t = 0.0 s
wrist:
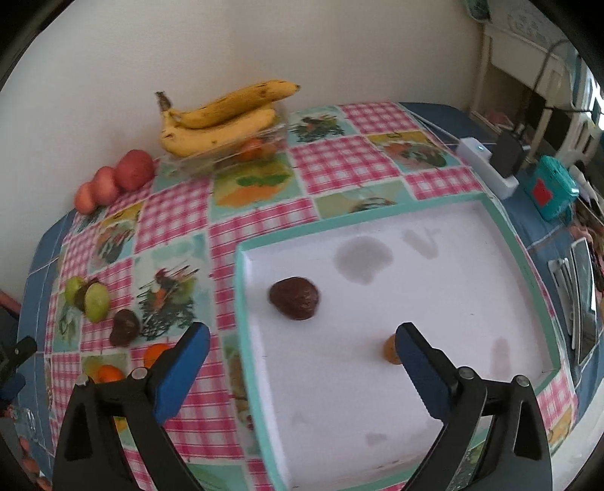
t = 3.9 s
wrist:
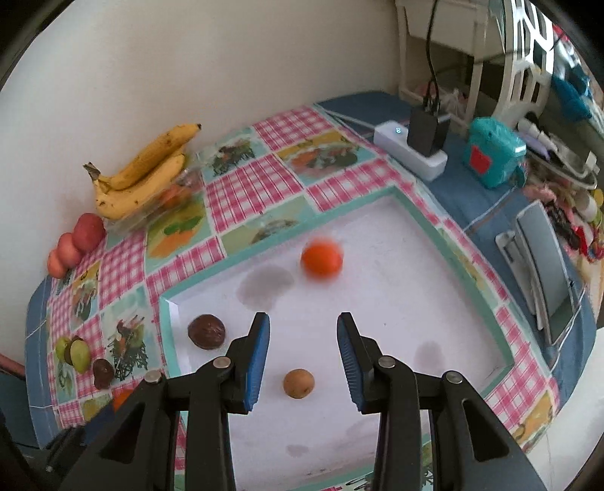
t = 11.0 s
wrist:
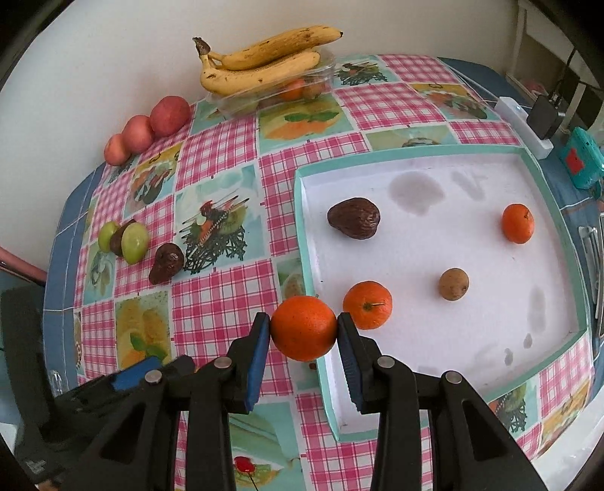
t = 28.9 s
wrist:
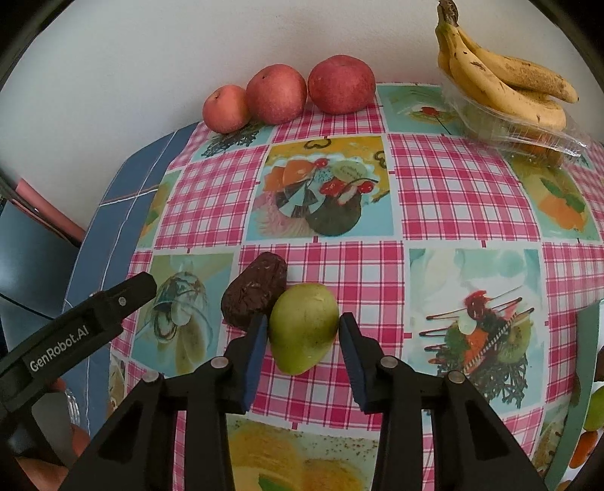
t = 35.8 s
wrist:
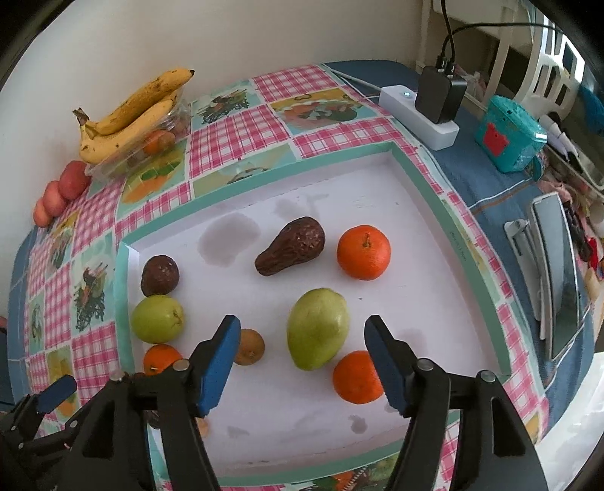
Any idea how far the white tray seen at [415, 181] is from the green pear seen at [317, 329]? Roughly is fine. 15 centimeters.
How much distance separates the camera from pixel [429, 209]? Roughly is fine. 18 centimeters.
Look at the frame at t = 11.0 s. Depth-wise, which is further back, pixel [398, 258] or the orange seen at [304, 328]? Pixel [398, 258].
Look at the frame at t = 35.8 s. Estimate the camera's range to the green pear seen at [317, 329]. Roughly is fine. 13 centimeters.
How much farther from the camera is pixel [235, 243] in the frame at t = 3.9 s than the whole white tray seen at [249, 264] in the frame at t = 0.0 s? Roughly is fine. 4 centimeters.
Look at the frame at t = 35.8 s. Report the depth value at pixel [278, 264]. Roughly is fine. 17 centimeters.
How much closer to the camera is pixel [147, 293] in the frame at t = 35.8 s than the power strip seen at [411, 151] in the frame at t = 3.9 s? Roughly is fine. 10 centimeters.
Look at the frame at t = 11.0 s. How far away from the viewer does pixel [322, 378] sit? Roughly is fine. 15 centimeters.
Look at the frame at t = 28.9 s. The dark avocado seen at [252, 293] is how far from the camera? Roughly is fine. 13 centimeters.
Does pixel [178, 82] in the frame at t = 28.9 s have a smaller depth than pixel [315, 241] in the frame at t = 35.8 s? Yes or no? No.
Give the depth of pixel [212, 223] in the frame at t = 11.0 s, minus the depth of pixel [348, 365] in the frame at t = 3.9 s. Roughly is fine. 15 centimeters.
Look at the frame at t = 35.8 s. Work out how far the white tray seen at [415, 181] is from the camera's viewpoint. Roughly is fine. 18 centimeters.
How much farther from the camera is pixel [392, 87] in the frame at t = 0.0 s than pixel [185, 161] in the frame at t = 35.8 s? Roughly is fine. 12 centimeters.
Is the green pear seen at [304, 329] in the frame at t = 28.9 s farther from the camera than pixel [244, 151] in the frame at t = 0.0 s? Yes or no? No.
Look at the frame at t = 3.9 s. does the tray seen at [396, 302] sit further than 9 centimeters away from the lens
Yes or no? Yes.
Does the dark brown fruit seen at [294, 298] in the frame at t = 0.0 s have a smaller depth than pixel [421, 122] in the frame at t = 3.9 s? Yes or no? Yes.
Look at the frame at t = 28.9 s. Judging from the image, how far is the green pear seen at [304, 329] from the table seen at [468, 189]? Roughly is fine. 16 centimeters.
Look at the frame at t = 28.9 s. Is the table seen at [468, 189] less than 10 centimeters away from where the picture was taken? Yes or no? No.
